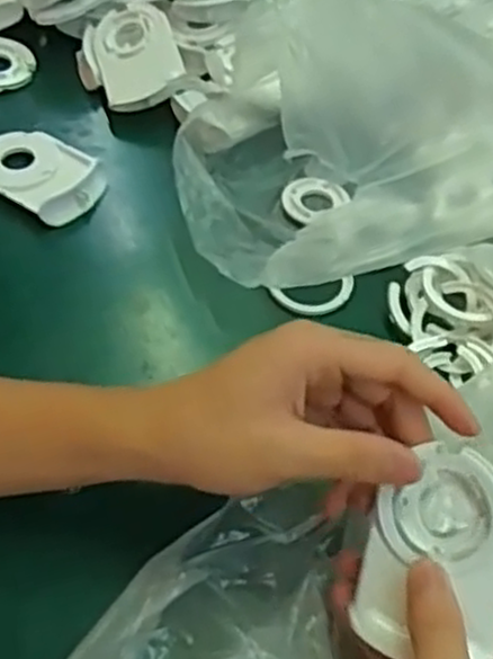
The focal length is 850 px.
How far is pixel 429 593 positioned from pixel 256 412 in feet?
0.308

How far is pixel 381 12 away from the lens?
0.487 metres

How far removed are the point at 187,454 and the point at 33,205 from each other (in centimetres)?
22.9

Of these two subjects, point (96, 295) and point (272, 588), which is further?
point (96, 295)

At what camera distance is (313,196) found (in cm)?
55.3

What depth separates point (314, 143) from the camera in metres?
0.483

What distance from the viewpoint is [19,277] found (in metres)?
0.497

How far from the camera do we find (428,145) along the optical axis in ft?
1.691

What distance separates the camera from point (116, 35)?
603 mm

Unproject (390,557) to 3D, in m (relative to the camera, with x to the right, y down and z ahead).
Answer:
(0.059, 0.092, 0.357)

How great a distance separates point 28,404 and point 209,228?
0.174m

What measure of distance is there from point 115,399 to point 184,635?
10.4 centimetres

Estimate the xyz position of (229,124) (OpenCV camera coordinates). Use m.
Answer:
(-0.012, -0.137, 0.556)

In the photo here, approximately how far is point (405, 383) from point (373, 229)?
0.168m

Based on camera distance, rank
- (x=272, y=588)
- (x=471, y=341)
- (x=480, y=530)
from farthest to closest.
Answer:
(x=471, y=341)
(x=272, y=588)
(x=480, y=530)

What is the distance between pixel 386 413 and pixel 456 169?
22.4 cm

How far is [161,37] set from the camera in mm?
590

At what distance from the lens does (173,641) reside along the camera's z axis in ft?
1.212

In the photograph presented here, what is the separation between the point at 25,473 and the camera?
1.214 feet

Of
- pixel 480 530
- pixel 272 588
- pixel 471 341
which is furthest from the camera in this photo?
pixel 471 341

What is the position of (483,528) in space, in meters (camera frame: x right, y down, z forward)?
(0.092, 0.077, 0.339)

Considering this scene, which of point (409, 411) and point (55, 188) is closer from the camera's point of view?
point (409, 411)

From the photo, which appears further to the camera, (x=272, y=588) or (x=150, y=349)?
(x=150, y=349)
